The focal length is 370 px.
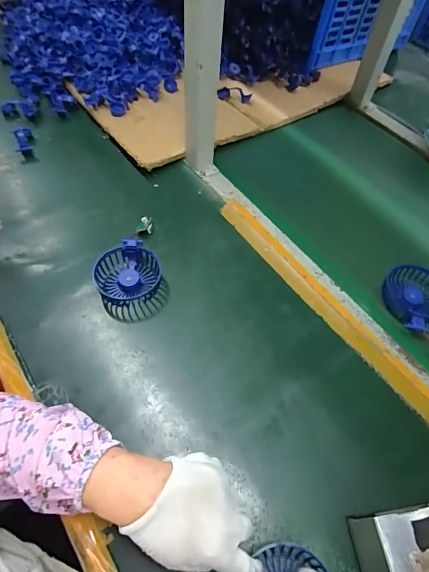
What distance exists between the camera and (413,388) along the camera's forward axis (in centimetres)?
44.1

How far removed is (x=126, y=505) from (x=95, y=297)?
0.899 ft

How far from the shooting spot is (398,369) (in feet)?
1.50

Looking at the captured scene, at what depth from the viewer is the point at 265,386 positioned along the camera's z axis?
0.44 m

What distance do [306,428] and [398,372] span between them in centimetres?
14.4

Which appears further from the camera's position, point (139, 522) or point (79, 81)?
point (79, 81)

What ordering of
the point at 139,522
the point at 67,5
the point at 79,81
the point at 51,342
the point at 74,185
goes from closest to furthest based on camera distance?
the point at 139,522, the point at 51,342, the point at 74,185, the point at 79,81, the point at 67,5

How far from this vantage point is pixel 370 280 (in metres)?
0.57

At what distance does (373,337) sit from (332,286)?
0.09 metres

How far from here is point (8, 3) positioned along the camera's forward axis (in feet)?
2.85

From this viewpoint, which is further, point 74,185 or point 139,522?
point 74,185

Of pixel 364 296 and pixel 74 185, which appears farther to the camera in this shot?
pixel 74 185

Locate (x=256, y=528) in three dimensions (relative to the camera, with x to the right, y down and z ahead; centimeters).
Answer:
(4.2, 24.1, 36.4)

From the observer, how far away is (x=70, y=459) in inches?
12.74

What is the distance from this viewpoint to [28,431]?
34.4cm

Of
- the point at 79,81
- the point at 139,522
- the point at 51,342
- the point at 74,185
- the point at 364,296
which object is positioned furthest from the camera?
the point at 79,81

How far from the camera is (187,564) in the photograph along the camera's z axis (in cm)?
29.7

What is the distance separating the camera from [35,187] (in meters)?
0.62

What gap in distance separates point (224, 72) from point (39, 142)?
42.3cm

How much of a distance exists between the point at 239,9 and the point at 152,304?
27.87 inches

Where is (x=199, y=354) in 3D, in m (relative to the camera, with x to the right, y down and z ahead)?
(-0.019, 0.088, 0.470)

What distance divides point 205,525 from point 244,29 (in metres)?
0.92

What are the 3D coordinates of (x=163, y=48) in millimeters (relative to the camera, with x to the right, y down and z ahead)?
(-109, -511, 793)
